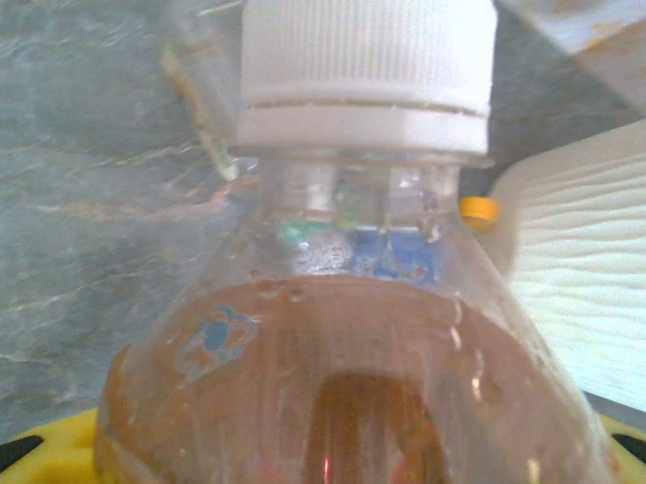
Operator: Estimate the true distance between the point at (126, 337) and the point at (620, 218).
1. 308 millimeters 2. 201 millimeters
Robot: 1
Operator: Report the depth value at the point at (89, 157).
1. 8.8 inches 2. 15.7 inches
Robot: 1
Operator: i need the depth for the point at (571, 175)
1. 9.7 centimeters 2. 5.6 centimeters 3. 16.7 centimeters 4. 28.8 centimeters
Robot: 4
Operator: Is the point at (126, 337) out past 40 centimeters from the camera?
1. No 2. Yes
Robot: 1
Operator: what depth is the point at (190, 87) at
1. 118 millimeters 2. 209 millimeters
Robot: 2
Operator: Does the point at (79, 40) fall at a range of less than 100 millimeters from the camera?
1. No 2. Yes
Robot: 1
